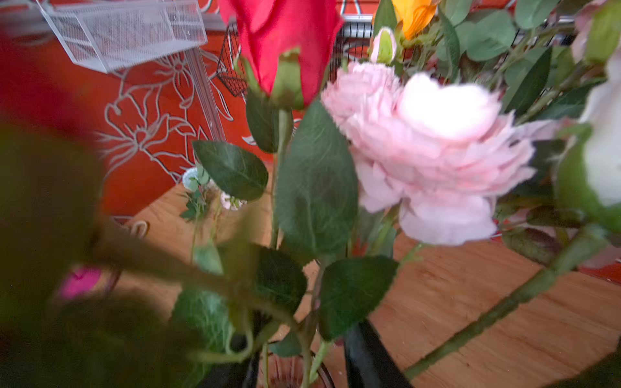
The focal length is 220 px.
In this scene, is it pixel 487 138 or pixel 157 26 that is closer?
pixel 487 138

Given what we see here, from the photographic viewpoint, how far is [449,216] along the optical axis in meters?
0.082

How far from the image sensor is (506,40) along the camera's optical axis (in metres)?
0.162

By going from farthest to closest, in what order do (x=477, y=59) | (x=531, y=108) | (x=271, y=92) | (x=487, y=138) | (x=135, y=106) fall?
(x=135, y=106)
(x=477, y=59)
(x=531, y=108)
(x=271, y=92)
(x=487, y=138)

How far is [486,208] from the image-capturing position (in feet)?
0.260

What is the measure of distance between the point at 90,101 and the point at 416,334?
841 millimetres

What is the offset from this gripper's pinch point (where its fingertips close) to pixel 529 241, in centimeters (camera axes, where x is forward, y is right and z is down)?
(2.2, 12.1, -2.4)

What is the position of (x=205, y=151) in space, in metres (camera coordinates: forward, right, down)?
(0.120, -0.054, -0.019)

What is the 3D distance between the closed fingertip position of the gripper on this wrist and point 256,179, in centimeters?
7.6

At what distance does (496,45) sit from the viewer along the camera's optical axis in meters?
0.166

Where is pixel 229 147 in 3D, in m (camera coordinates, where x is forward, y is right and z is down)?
(0.127, -0.043, -0.023)

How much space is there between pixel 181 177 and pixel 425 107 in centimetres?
85.2

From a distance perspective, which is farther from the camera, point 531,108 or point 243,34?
point 531,108

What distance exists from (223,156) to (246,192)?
24 mm

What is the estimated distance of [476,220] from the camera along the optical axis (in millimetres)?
79

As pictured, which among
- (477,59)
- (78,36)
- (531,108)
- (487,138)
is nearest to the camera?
(487,138)

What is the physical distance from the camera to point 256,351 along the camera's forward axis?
8.4 centimetres

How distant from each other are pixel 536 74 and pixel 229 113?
0.781 m

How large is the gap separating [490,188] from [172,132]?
822 mm

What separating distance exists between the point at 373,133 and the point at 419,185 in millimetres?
25

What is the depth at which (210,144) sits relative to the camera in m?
0.121

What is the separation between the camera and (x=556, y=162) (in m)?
0.079

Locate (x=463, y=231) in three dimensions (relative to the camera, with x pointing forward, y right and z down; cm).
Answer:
(8.0, 5.9, 1.5)

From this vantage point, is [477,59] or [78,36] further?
[78,36]

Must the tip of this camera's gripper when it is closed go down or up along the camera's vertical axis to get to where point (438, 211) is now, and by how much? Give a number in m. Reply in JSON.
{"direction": "up", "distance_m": 0.043}

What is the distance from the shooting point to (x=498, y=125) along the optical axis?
7.4 centimetres

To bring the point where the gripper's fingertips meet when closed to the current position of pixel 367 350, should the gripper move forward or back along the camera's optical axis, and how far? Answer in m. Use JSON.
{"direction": "back", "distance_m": 0.028}
